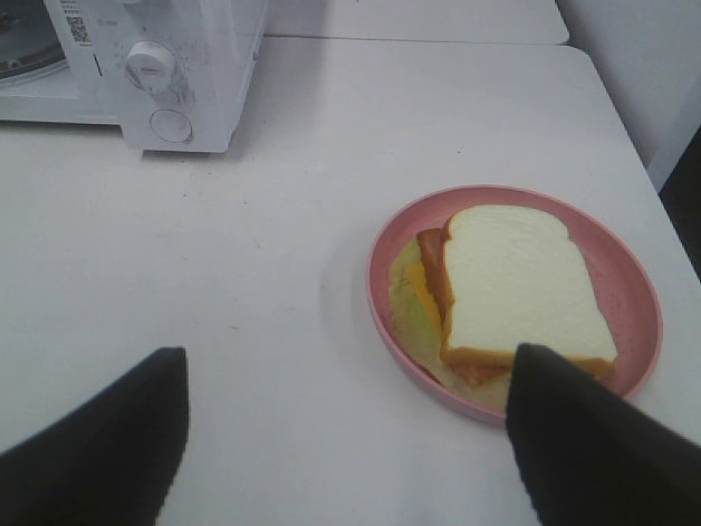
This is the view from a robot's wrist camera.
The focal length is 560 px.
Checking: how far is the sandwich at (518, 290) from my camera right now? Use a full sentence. The picture puts the sandwich at (518, 290) at a depth of 38.2 cm.
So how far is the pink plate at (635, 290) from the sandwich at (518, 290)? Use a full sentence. The straight-line distance between the pink plate at (635, 290) and the sandwich at (518, 290) is 10.2 cm.
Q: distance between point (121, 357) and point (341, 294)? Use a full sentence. A string stretched from point (121, 357) to point (341, 294) would measure 16.5 cm.
